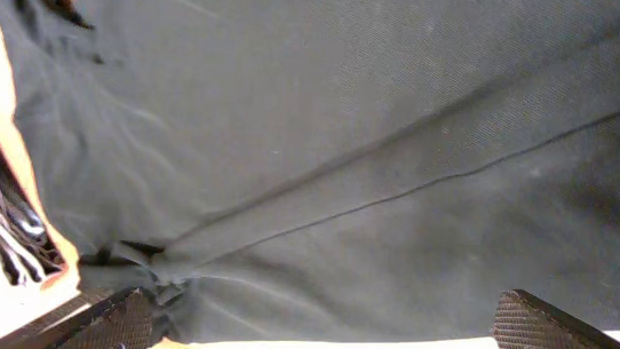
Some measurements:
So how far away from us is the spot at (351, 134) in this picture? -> 20.1 centimeters
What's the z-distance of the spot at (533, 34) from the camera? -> 13.9 centimeters
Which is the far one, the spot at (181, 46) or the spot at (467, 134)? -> the spot at (181, 46)
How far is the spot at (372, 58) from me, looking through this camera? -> 17.9 centimeters
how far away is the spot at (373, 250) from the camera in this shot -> 21.9 centimeters
